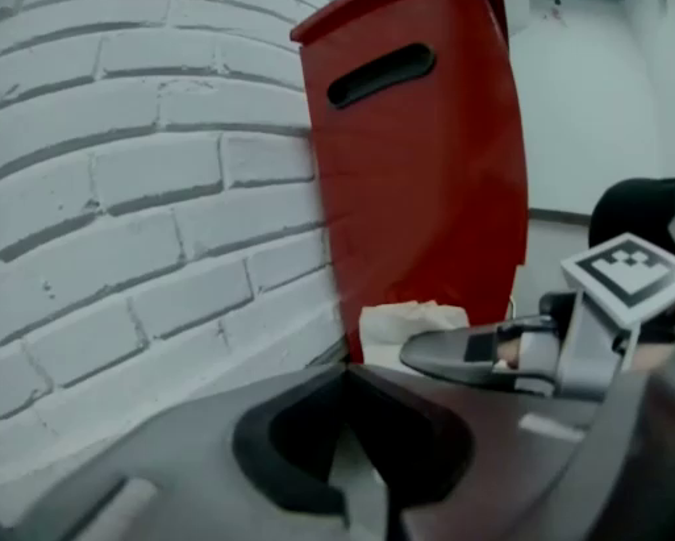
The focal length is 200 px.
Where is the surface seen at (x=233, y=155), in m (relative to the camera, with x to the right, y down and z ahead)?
(-0.108, -0.119, 0.174)

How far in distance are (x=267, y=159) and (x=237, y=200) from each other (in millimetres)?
61

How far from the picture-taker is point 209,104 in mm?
140

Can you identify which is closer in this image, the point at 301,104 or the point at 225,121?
the point at 225,121

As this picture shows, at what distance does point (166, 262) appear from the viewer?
149 mm

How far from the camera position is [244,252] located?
0.686ft

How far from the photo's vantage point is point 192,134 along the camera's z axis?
5.47 inches

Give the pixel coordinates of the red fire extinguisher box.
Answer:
(420,155)

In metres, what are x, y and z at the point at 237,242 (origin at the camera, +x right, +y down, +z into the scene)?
(-0.109, -0.030, 0.201)

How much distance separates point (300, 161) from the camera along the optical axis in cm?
23.7

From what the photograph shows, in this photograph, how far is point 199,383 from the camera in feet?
0.602

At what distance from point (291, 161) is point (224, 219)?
0.367 feet

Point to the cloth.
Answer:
(415, 321)

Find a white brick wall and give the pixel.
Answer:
[107,224]

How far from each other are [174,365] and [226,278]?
0.112m

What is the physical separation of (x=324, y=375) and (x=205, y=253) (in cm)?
16.5

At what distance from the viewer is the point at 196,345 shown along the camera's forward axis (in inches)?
7.12

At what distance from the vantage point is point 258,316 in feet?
0.768

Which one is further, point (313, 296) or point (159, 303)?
point (313, 296)

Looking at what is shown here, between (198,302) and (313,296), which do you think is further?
(313,296)
